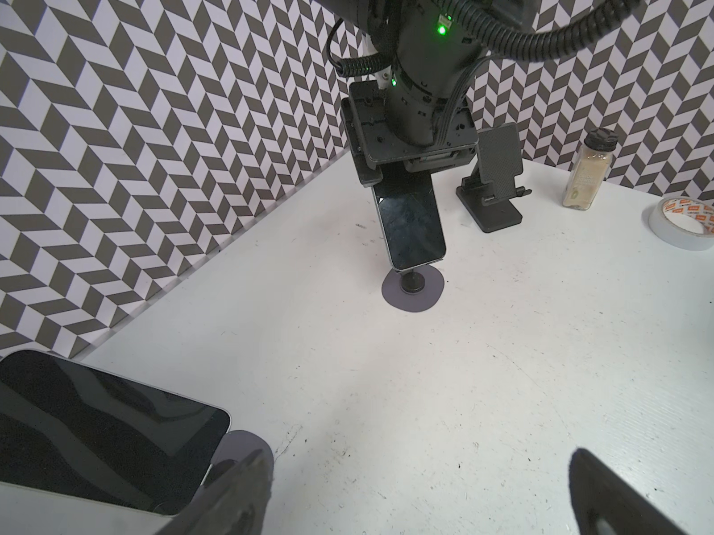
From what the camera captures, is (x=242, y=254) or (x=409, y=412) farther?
(x=242, y=254)

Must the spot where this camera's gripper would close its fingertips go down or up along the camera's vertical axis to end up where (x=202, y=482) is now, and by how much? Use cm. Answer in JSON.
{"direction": "down", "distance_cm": 9.3}

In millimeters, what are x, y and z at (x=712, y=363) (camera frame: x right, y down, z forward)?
(393, 96, 256)

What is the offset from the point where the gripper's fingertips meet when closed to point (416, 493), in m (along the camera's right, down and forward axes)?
(0.036, 0.134, 0.166)

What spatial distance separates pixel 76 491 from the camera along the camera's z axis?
224mm

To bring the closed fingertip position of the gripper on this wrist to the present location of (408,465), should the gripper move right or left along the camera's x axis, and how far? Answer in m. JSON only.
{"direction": "right", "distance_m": 0.031}

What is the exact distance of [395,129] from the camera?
9.75 inches

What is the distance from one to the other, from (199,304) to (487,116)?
0.629 m

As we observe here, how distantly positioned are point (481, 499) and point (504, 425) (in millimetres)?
67

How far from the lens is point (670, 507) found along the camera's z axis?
7.74 inches

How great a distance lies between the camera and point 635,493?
53 millimetres

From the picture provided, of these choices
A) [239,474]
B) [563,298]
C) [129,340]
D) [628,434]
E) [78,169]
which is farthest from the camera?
[129,340]

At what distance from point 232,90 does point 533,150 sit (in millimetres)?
557

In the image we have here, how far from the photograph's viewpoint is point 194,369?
39.0 centimetres

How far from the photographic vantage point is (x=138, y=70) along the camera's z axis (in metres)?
0.423

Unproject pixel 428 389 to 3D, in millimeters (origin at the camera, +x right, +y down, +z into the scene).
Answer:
(80, 126, 311)

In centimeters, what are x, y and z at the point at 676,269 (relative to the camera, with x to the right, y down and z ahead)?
(43.7, -0.2, 33.7)

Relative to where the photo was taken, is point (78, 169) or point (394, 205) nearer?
point (394, 205)

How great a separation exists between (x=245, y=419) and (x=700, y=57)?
753 mm

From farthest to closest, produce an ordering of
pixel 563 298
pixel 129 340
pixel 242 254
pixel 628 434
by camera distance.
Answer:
pixel 242 254, pixel 129 340, pixel 563 298, pixel 628 434

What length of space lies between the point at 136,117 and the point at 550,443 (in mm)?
575

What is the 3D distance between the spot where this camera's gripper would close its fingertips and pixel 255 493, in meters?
0.047

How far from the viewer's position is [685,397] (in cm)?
24.4

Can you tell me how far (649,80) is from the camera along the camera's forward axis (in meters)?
0.420

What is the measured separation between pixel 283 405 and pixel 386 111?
29.2cm

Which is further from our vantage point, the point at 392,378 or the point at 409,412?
the point at 392,378

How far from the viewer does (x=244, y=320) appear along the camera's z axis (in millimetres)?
426
